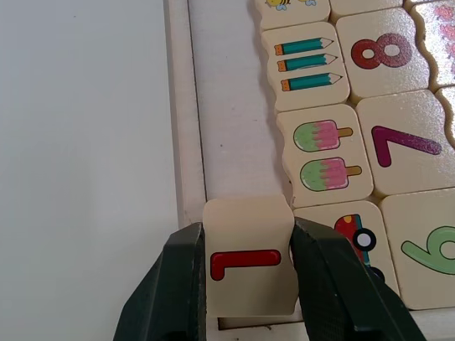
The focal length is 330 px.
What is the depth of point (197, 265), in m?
0.074
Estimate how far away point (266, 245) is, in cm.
9.5
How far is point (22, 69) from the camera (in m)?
0.141
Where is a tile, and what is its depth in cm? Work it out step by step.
Location: (431, 225)
Edge pixels: (425, 192), (446, 306)
Size in pixels = √((446 − 425)² + (306 − 192)²) = 116 px
Real size ≈ 3.5 cm
Distance from the camera = focal length × real size / size in pixels = 330 × 3.5 / 116 = 10.0 cm
